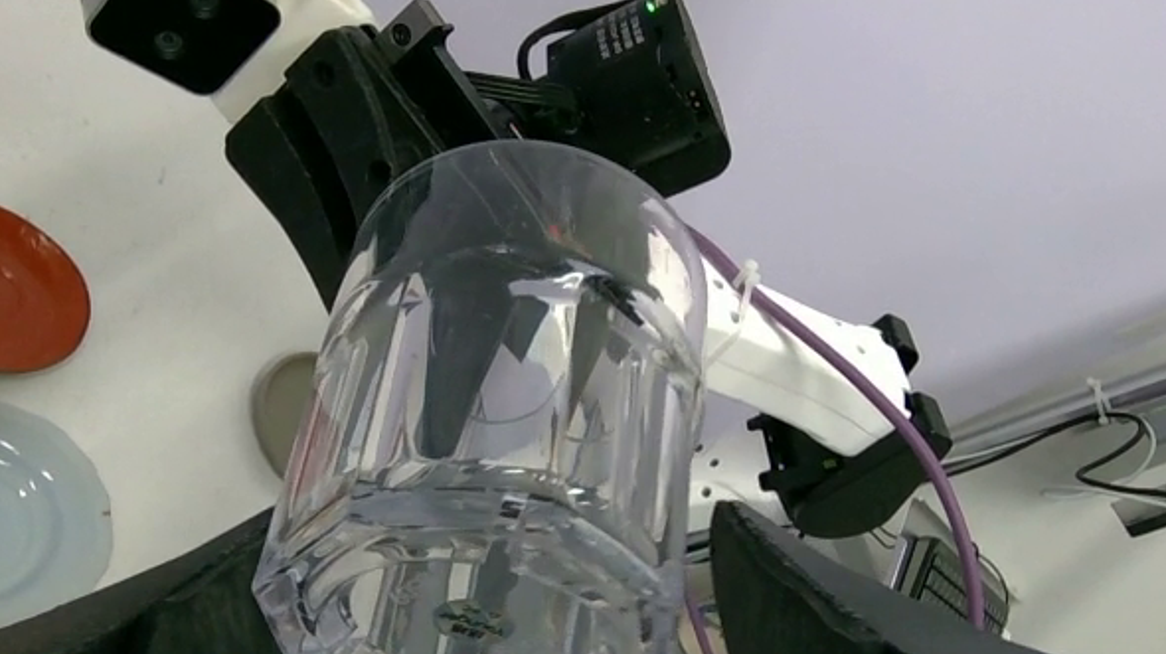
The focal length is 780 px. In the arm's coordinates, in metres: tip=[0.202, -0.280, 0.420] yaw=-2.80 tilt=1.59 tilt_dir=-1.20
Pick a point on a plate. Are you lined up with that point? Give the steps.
Plate: pixel (10, 498)
Spot straight below the gripper: (515, 511)
Error right in the picture ≈ -0.011 m
Error up in the picture ≈ 0.175 m
Picture right, in the arm's axes = (cos(yaw), sin(yaw)) = (cos(-2.80), sin(-2.80)) = (-0.942, -0.335)
Picture up, in the arm's axes = (-sin(yaw), cos(yaw)) = (0.335, -0.942)
Move = error right × picture right + error up × picture up = -0.011 × (-0.942, -0.335) + 0.175 × (0.335, -0.942) = (0.069, -0.161) m
Target = tip + move = (0.202, -0.280) + (0.069, -0.161) = (0.271, -0.441) m
Distance to move = √(0.069² + (-0.161)²) = 0.175 m
Lined up (within 0.02 m)? 0.175 ≥ 0.02, so no
